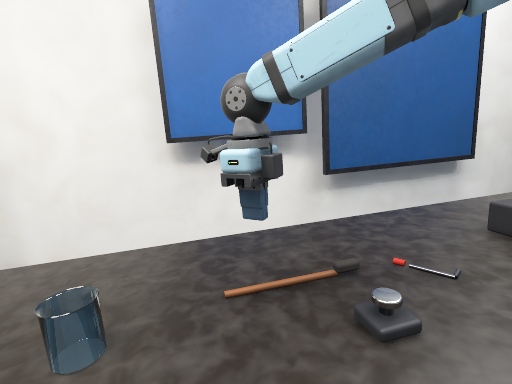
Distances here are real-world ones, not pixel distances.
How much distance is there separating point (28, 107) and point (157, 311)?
1711mm

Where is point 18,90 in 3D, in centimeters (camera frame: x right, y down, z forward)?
(-134.5, -57.5, 162.6)

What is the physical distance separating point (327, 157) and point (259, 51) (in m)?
0.827

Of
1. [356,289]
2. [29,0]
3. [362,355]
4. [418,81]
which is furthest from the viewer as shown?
[418,81]

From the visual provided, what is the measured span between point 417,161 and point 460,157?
0.418 metres

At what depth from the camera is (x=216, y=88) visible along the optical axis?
5.760 feet

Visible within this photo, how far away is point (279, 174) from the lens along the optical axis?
16.90 inches

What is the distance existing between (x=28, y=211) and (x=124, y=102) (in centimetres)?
88.1

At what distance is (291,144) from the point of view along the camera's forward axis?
2098mm

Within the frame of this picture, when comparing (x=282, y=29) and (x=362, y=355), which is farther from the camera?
(x=282, y=29)

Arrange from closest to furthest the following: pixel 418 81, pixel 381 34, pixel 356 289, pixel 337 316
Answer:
1. pixel 381 34
2. pixel 337 316
3. pixel 356 289
4. pixel 418 81

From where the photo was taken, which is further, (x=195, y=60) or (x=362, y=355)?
(x=195, y=60)

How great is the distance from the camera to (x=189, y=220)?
2.005 metres

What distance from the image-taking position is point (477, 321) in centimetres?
48.2

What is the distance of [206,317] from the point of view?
21.38 inches

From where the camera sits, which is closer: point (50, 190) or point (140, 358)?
point (140, 358)

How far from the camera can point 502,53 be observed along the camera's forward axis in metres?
2.434

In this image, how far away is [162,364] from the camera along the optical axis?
43.7cm

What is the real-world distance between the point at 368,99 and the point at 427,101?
510 mm

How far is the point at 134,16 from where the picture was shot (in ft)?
5.595

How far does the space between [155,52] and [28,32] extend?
697 millimetres

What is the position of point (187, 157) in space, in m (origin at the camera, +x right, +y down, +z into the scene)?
(-0.460, -0.232, 1.927)

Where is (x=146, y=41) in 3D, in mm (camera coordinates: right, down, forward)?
(-665, -914, 1744)
